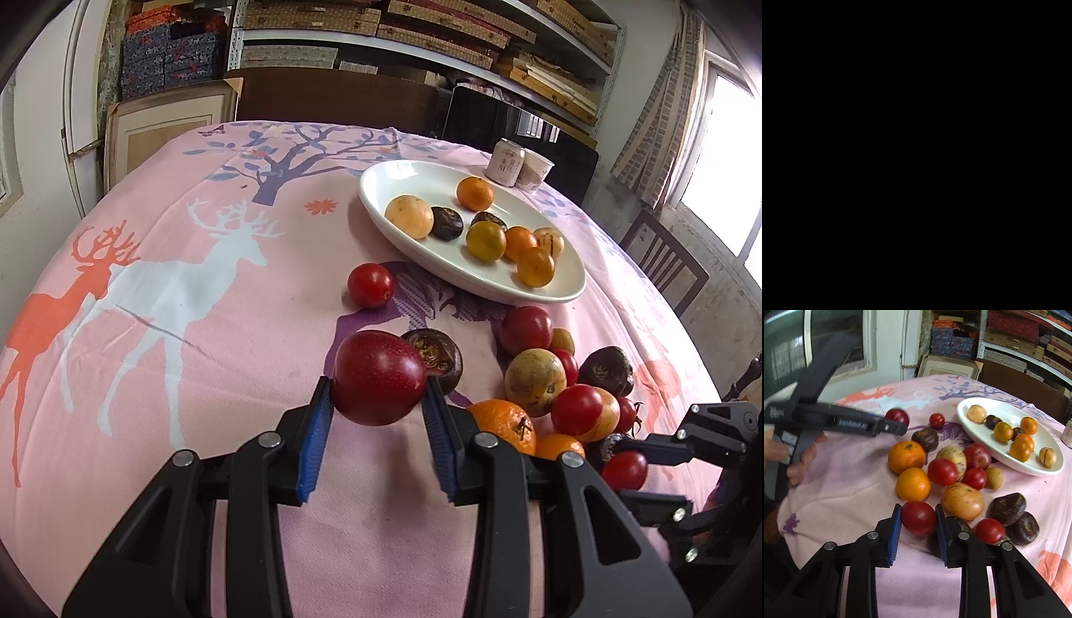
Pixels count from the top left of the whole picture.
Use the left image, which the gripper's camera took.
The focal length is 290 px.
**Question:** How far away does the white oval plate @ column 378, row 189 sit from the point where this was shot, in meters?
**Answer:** 0.28 meters.

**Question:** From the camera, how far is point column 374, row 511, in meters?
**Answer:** 0.11 meters.

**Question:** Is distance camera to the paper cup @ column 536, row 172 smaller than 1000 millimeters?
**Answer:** Yep.

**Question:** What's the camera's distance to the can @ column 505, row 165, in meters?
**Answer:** 0.48 meters.

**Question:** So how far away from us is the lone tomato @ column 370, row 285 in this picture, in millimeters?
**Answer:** 183 millimeters.

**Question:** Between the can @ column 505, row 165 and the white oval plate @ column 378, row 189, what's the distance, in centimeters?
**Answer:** 35 centimeters.

